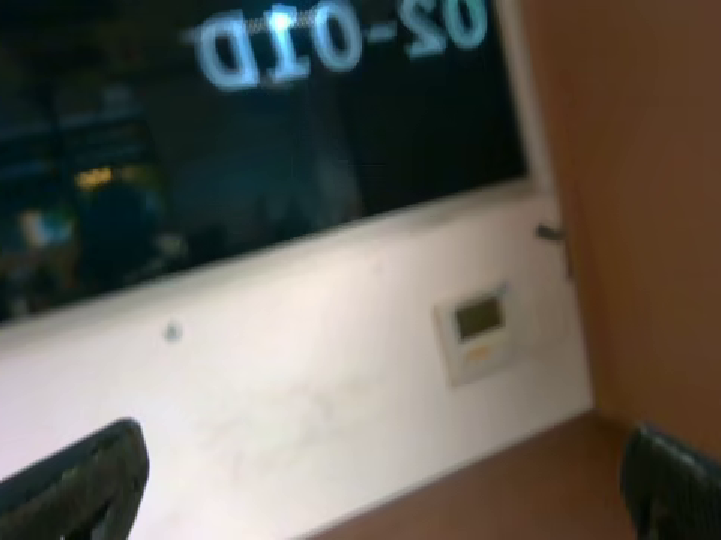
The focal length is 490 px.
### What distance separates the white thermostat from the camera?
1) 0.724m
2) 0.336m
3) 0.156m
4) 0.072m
1

